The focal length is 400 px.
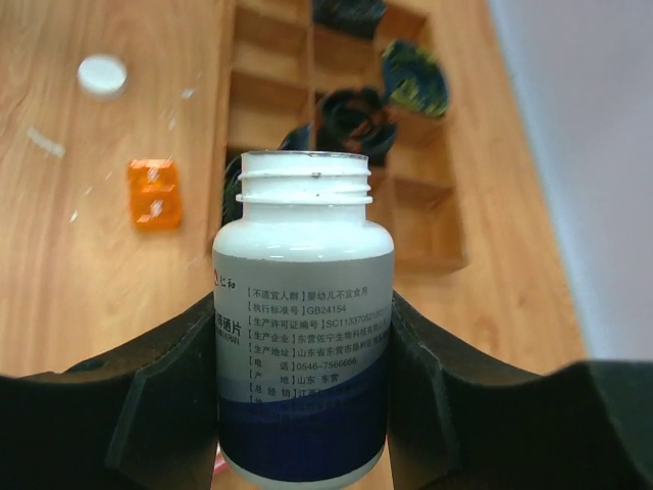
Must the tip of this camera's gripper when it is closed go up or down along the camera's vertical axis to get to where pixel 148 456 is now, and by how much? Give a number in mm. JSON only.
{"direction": "down", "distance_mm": 20}

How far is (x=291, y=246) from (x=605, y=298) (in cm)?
55.9

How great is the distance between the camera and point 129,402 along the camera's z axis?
6.5cm

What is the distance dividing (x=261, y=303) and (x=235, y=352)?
1.6 cm

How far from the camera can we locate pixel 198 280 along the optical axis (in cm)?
34.8

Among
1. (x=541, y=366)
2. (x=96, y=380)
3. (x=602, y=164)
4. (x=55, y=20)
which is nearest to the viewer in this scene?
(x=96, y=380)

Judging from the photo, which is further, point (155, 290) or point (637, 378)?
point (155, 290)

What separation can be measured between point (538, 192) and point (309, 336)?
57.3cm

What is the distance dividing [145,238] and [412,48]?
0.361 meters

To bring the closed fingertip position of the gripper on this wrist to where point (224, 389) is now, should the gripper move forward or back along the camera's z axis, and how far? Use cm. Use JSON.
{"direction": "back", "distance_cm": 4.7}

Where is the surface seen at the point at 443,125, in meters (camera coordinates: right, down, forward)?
(0.140, -0.138, 0.464)

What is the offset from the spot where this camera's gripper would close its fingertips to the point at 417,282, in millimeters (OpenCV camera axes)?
(109, 24, 285)

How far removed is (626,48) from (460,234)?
13.40 inches

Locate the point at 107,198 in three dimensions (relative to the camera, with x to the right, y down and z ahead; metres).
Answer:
(-0.187, -0.038, 0.341)

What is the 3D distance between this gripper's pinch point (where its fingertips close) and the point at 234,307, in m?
0.056

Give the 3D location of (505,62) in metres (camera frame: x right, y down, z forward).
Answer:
(0.296, -0.293, 0.641)

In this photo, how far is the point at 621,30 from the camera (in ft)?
1.640

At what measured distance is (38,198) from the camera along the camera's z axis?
320 mm

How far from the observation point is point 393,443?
108 millimetres

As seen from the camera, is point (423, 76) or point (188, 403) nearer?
point (188, 403)

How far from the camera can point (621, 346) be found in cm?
48.4

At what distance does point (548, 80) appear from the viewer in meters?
0.590

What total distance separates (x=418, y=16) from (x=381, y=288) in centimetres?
52.9

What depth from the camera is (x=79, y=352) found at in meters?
0.297

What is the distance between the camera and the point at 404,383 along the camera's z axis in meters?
0.093

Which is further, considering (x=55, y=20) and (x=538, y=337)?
(x=538, y=337)

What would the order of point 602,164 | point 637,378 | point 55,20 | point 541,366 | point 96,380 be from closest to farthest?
point 637,378 → point 96,380 → point 55,20 → point 541,366 → point 602,164
